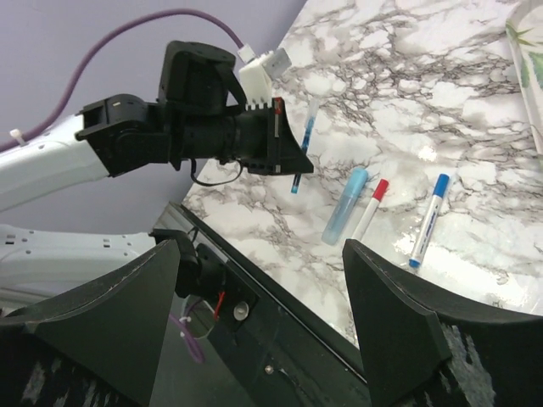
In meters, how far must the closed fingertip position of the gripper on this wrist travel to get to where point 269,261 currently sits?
0.40

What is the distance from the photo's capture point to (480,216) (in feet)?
1.24

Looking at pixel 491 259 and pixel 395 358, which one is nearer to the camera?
pixel 395 358

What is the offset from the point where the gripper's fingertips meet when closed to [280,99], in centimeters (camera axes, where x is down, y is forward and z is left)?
(-15.2, 26.6, -1.4)

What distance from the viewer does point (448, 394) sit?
6.6 centimetres

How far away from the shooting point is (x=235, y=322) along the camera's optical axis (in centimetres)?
52.9

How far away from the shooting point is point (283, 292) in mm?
503

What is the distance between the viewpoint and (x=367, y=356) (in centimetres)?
11.2

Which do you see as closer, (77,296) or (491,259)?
(77,296)

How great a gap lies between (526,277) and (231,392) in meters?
0.41

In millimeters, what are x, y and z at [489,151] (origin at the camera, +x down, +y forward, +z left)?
(-66, 400, -261)

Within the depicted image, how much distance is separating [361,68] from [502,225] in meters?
0.36

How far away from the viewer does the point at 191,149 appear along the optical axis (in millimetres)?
376

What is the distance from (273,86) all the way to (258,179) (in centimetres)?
23.2

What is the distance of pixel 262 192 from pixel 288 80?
265mm

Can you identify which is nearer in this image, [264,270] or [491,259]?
[491,259]

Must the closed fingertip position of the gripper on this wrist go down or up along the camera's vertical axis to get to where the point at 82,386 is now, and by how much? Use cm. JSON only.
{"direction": "down", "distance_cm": 2.1}

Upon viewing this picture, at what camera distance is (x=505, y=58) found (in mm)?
434

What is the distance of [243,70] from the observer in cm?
40.3

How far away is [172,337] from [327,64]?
1.958ft

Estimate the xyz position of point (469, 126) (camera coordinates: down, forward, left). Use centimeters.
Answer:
(-10.2, 42.7, -25.4)

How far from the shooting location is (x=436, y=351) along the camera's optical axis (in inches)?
2.53

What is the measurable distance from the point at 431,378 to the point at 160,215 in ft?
2.65

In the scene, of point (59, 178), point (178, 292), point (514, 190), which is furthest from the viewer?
point (178, 292)

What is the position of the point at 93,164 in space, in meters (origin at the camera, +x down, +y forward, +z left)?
(-0.042, 0.338, 0.184)

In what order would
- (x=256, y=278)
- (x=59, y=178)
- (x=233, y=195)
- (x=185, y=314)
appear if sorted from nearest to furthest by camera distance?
(x=59, y=178) < (x=256, y=278) < (x=185, y=314) < (x=233, y=195)

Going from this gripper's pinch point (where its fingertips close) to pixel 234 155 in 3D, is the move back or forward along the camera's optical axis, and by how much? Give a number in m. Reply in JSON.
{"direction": "forward", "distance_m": 0.264}
